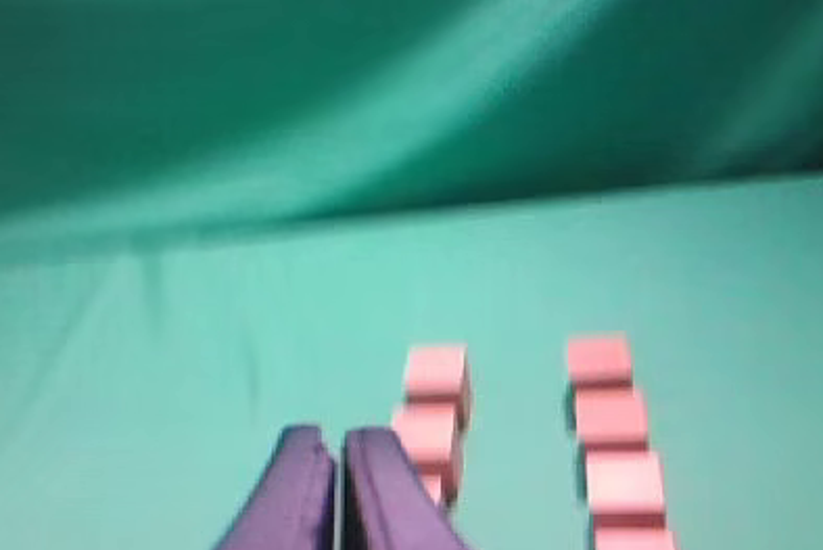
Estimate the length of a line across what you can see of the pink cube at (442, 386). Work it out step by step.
Physical size ≈ 3.4 cm
Opposite edges: (404, 386), (471, 386)
Size in pixels = 471 − 404 = 67 px
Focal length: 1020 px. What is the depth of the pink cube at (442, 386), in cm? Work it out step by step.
Depth = focal length × physical size / size in pixels = 1020 × 3.4 / 67 = 51.8 cm
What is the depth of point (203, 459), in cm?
53.5
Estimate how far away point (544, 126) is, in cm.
72.4
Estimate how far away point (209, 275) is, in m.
0.710
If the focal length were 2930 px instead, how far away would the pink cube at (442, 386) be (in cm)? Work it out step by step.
Depth = focal length × physical size / size in pixels = 2930 × 3.4 / 67 = 148.7 cm
